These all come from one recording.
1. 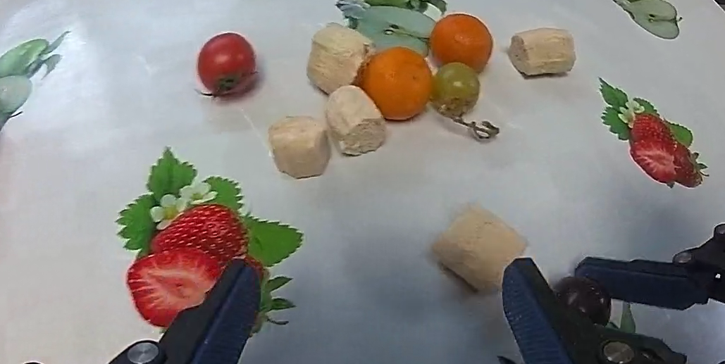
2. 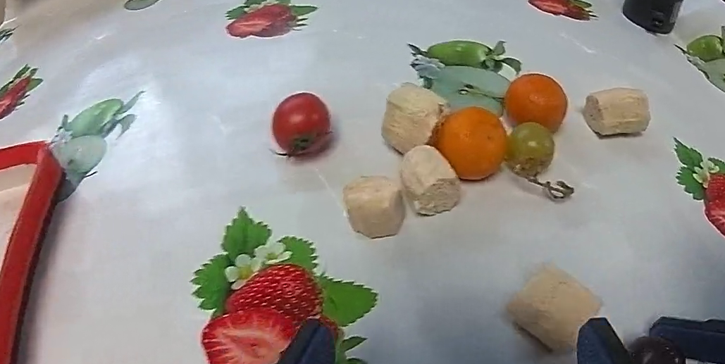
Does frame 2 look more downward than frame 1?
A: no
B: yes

A

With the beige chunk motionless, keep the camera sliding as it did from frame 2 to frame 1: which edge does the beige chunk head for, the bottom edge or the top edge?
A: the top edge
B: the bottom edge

A

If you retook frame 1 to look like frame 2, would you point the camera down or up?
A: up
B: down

A

